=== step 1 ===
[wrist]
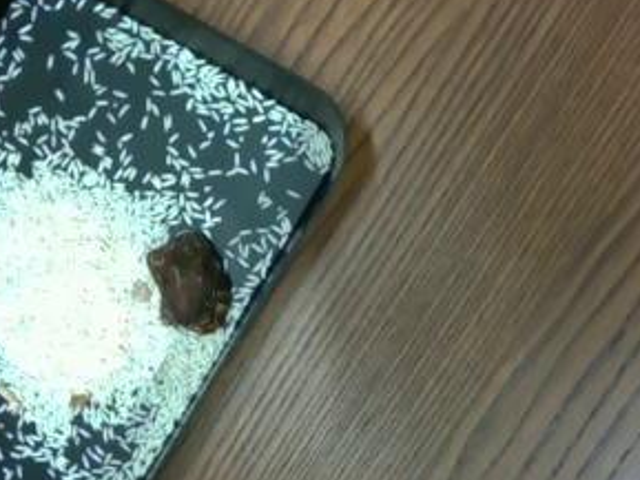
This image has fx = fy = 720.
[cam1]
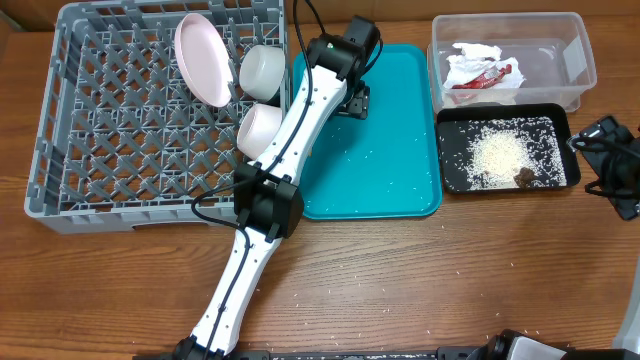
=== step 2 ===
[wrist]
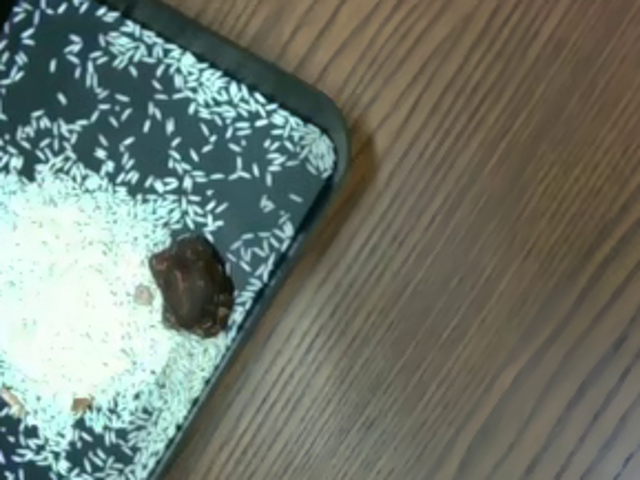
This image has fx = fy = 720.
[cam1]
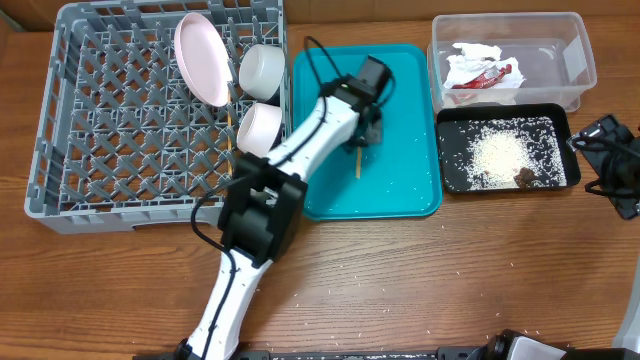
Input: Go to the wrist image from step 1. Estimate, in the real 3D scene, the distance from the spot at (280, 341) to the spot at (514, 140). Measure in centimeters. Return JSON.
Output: {"result_cm": 12.9}
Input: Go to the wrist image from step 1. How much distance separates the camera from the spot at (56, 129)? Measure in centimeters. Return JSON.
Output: {"result_cm": 31.9}
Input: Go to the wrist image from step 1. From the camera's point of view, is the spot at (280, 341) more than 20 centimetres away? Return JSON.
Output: {"result": true}
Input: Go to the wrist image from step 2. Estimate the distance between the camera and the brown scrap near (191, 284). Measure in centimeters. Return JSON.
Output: {"result_cm": 29.8}
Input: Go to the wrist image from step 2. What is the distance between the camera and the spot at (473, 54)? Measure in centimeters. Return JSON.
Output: {"result_cm": 30.5}
